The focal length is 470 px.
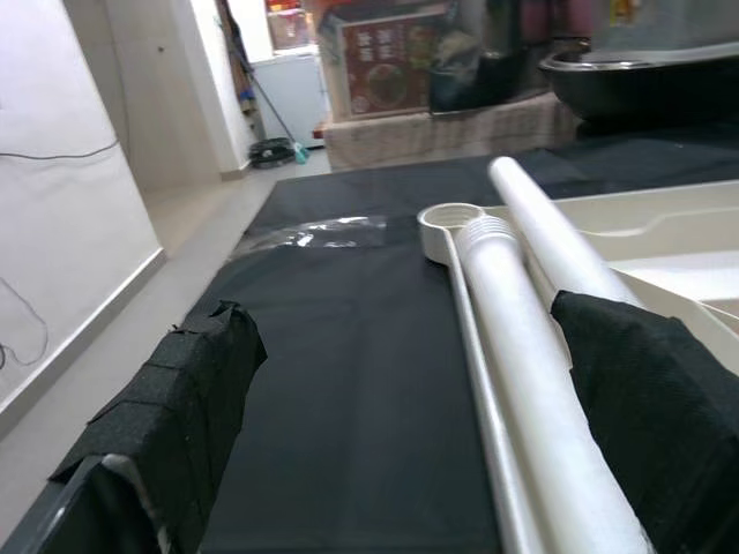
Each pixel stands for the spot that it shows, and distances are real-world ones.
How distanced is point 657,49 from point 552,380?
1.964 feet

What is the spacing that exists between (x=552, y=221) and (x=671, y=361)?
0.25m

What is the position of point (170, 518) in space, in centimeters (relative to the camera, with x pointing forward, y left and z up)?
(6.5, 2.9, -3.5)

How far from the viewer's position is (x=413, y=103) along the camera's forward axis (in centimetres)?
91.1

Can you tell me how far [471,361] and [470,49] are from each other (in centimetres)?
76.3

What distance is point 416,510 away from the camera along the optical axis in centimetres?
19.7

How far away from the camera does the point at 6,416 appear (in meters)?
1.17

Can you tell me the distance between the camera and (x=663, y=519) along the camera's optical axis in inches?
2.68

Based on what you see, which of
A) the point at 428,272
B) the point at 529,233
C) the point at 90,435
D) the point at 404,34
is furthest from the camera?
the point at 404,34

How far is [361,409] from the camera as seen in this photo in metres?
0.25

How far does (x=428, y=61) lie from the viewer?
34.45 inches

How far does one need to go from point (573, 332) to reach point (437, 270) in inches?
10.99

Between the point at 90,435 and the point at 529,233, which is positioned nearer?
the point at 90,435

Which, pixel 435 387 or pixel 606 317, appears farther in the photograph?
pixel 435 387

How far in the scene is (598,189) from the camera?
0.46m

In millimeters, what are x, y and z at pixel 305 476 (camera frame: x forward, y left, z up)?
(222, 33, -96)

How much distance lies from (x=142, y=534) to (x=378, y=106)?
93.9cm

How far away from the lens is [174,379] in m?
0.07

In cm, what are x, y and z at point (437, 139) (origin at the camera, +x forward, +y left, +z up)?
(90.4, -12.2, 26.1)

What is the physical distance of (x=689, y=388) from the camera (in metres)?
0.06

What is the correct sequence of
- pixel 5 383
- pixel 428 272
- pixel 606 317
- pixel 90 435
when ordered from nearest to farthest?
pixel 90 435, pixel 606 317, pixel 428 272, pixel 5 383

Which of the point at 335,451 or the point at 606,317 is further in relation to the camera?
the point at 335,451

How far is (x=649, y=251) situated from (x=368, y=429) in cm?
24.7
